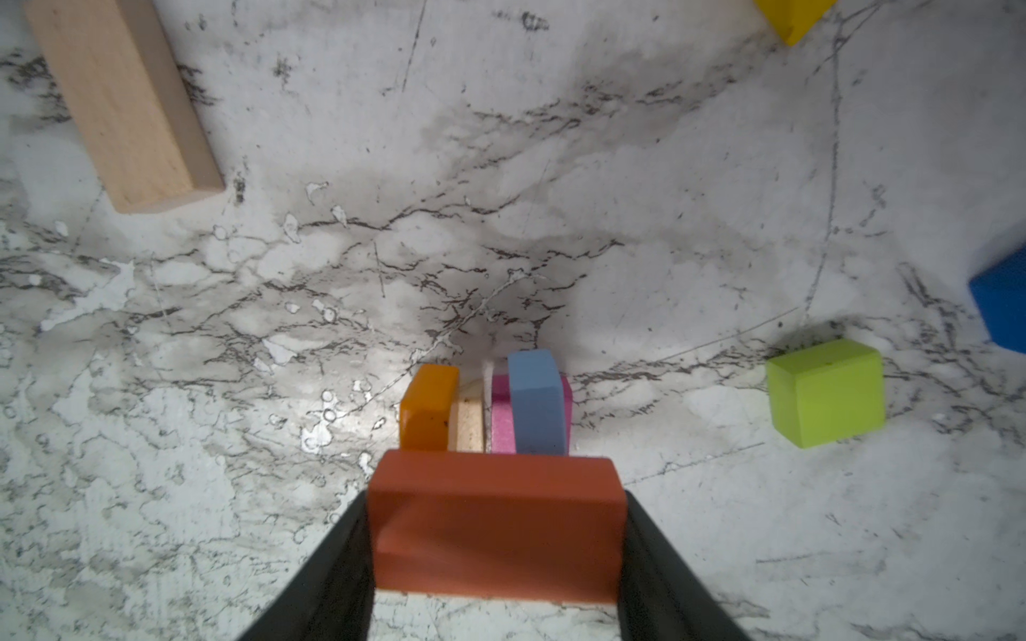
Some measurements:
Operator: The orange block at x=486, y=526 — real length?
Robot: roughly 5.9 cm
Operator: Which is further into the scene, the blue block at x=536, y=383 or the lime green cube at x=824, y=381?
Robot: the lime green cube
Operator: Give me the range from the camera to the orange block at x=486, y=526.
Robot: roughly 8.3 cm
